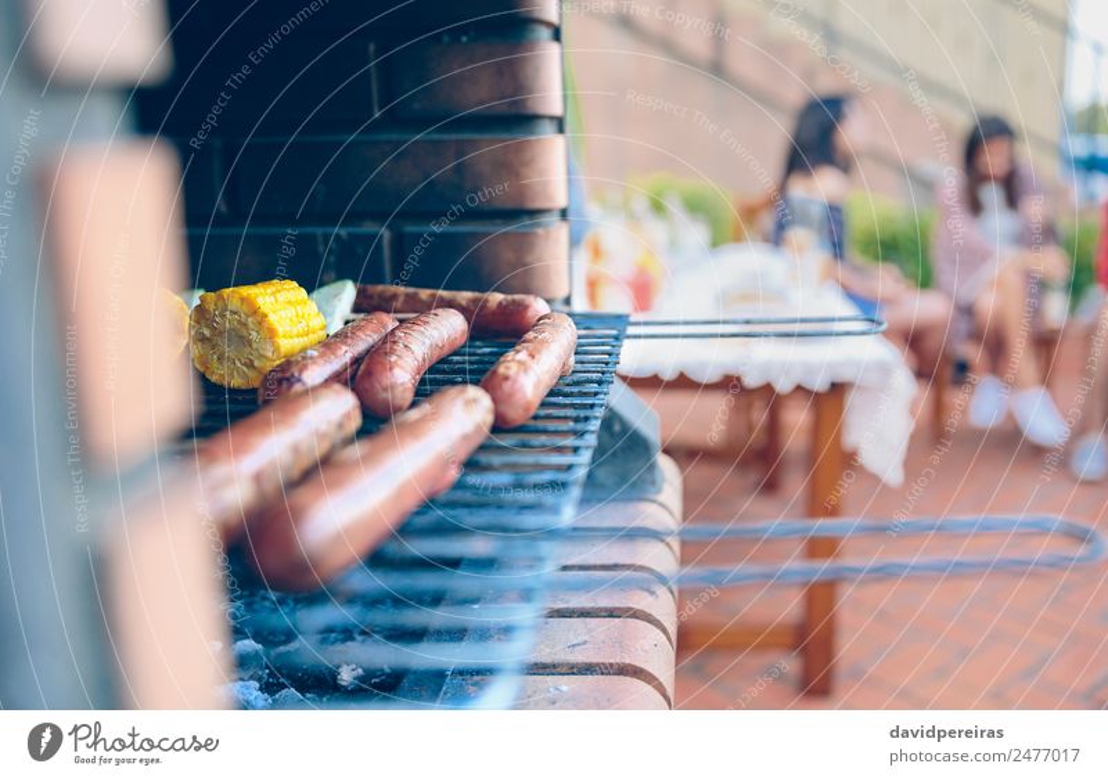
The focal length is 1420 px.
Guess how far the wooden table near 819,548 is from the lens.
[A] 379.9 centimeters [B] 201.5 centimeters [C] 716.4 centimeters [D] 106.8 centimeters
[A]
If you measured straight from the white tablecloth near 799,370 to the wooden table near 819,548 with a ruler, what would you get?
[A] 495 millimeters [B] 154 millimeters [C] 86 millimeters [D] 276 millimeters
[A]
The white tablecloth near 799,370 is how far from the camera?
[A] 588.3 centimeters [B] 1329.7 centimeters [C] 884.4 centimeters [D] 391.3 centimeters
[D]
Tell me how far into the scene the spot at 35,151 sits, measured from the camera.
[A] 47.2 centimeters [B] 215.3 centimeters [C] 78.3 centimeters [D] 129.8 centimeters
[B]
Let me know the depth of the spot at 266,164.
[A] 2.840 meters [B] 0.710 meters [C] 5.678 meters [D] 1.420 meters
[A]
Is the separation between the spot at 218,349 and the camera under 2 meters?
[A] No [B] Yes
[A]
